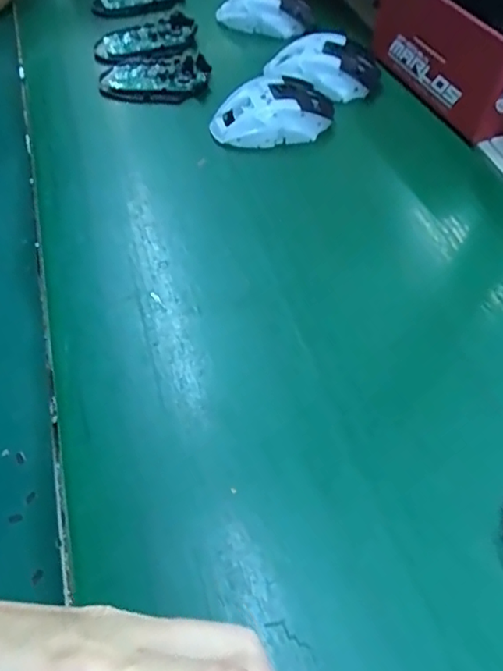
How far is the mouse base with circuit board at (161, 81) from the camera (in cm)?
58.5
